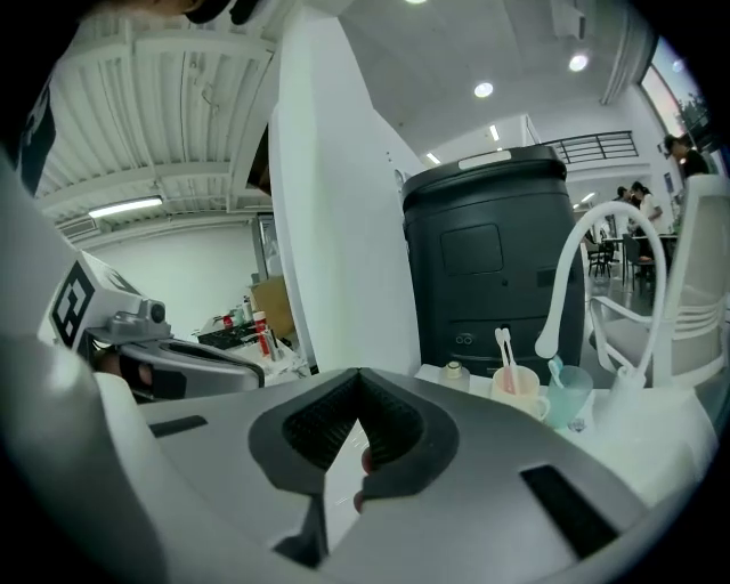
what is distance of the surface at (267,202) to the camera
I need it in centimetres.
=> The camera is 293.5 cm from the surface at (267,202).
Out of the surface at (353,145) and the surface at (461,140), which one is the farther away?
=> It's the surface at (461,140).
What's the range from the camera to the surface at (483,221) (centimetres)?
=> That's 38.0 cm.
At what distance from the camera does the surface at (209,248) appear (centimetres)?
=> It's roughly 281.1 cm from the lens.
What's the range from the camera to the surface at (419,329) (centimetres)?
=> About 55.8 cm from the camera.
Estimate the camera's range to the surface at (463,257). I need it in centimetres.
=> Close to 42.4 cm.
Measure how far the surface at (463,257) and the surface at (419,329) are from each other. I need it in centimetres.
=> 27.3 cm
